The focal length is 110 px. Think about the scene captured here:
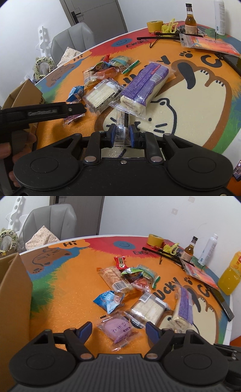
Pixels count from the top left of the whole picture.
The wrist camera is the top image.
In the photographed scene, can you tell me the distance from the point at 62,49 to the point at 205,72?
1.127 meters

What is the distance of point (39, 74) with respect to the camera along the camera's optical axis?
4.472 ft

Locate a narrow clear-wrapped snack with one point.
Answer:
(122,129)

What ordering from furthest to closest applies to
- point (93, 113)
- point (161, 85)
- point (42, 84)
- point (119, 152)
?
point (42, 84), point (93, 113), point (161, 85), point (119, 152)

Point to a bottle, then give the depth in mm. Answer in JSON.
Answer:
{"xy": [190, 19], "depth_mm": 287}

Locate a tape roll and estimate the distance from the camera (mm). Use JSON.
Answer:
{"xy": [154, 25], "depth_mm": 410}

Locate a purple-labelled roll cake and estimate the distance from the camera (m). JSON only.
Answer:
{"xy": [143, 85], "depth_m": 0.179}

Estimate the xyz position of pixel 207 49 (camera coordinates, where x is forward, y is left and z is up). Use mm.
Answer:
(228, -238, 142)

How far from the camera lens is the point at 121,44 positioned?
1.393 ft

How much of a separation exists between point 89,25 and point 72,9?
0.429m

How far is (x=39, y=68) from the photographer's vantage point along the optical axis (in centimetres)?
130.8

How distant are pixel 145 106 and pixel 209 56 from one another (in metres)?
0.258

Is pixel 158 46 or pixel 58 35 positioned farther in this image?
pixel 58 35

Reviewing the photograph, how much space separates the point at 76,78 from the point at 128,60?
0.181 meters

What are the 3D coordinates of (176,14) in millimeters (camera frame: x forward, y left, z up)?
(633, -417, 675)

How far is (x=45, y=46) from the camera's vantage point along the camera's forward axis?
1.323 metres

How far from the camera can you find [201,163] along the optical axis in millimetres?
44

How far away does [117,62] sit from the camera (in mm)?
278

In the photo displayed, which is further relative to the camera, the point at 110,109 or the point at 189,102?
the point at 110,109

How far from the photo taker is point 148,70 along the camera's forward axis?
20.0 cm

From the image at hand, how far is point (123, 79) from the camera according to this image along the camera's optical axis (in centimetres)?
25.8
